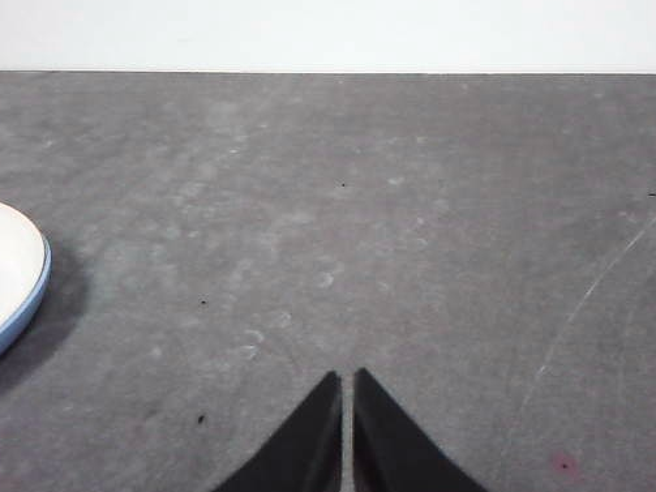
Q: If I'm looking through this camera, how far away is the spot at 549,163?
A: 46.9 cm
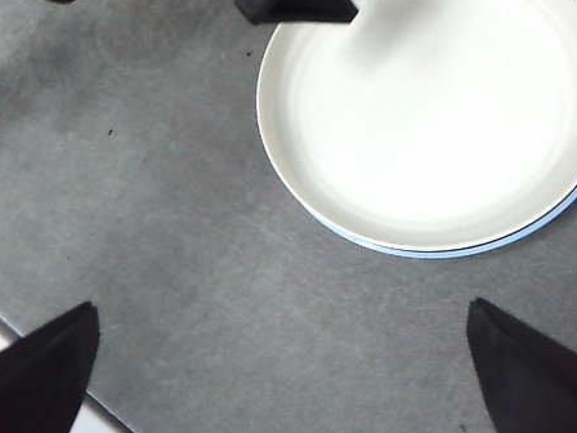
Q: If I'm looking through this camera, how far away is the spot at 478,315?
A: 11.8 cm
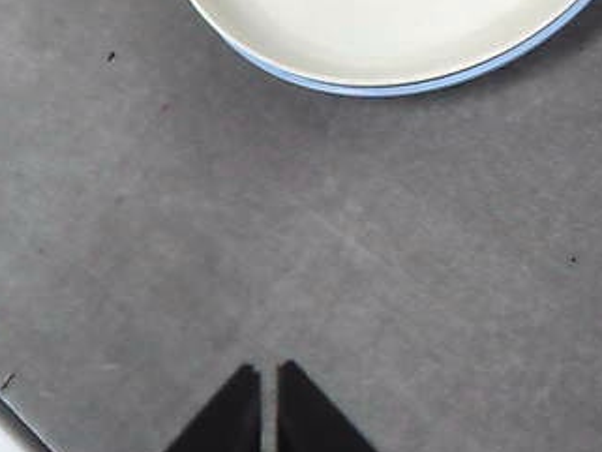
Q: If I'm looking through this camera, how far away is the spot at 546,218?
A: 32.2 cm
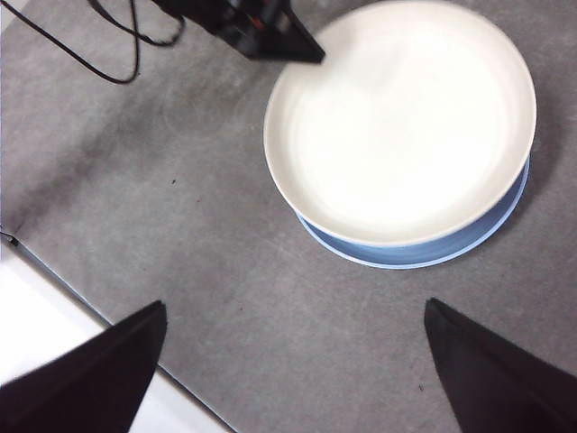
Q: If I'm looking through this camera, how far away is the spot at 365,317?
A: 33.0 cm
